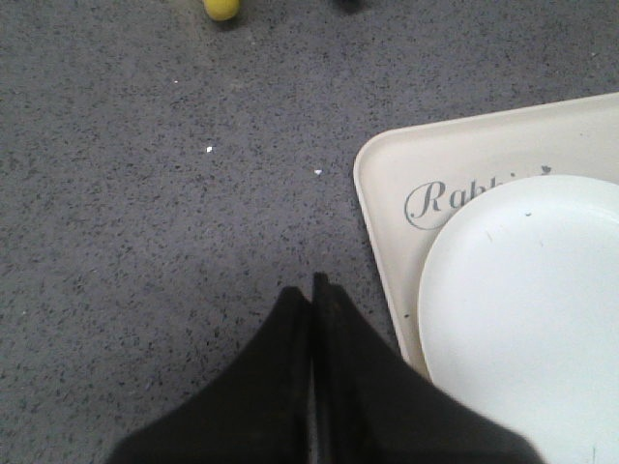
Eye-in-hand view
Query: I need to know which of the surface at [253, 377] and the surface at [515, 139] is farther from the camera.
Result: The surface at [515, 139]
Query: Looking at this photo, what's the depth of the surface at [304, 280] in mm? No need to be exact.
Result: 286 mm
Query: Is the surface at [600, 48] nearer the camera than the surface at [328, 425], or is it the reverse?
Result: The surface at [328, 425]
